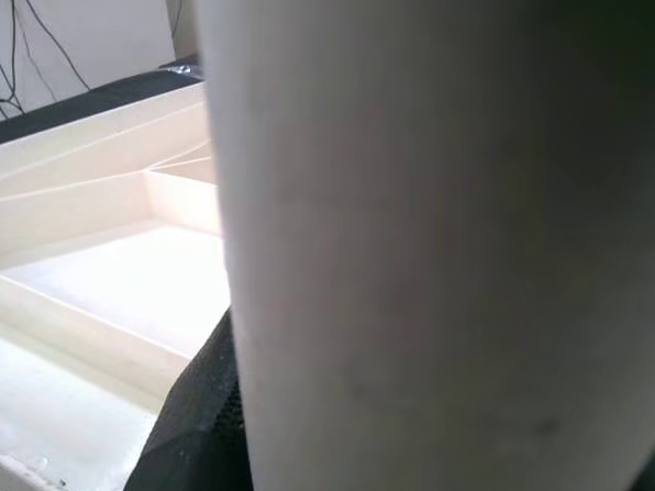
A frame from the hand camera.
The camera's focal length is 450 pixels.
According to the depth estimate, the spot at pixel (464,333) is 5.5 cm from the camera.
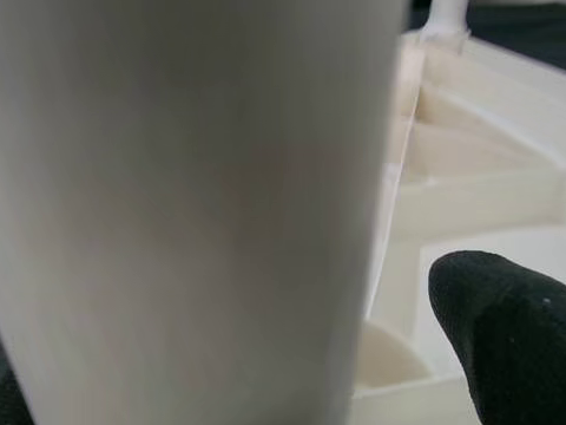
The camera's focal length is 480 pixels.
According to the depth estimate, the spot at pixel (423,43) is 48.1 cm from the camera.
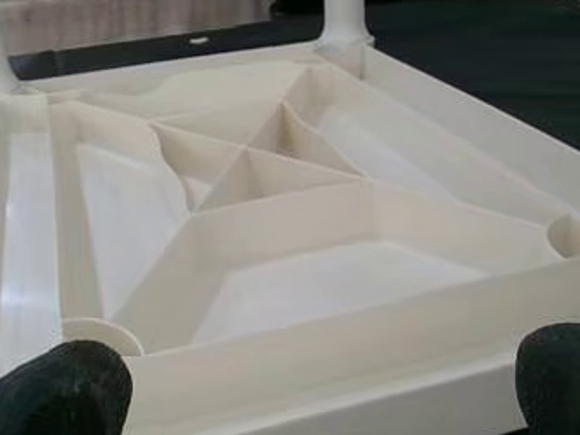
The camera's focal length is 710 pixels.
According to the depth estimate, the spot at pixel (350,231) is 36.4 cm from the camera.
